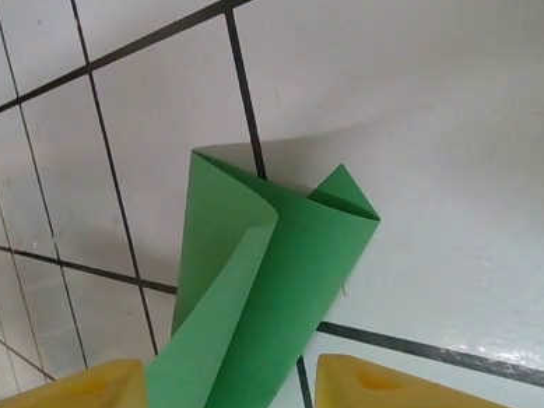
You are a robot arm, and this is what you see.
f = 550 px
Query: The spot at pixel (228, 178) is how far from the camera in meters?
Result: 0.179
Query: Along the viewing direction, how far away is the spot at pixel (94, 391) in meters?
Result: 0.076
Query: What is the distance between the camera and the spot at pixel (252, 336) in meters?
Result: 0.170
